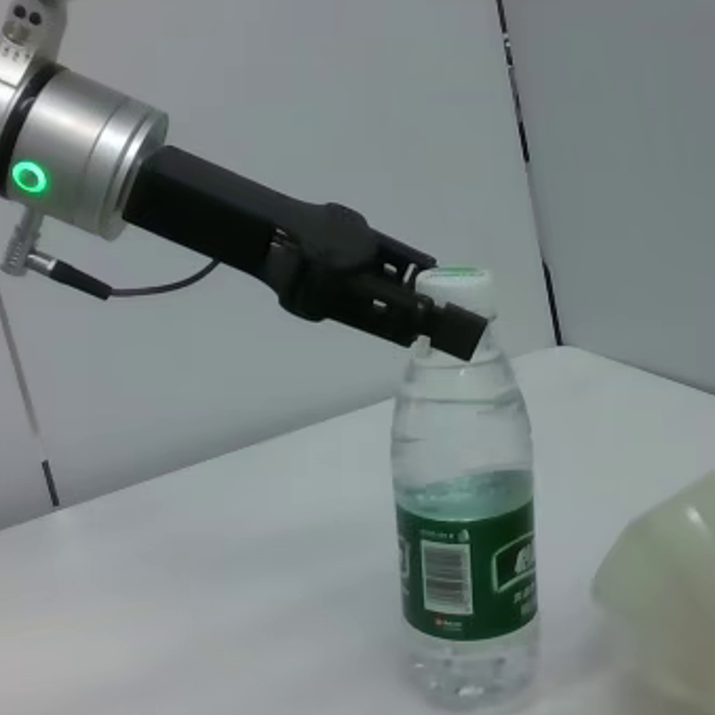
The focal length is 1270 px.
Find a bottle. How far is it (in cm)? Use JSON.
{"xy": [460, 420], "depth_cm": 51.8}
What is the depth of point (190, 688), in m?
0.619
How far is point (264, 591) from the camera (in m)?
0.705
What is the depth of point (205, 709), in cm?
59.7
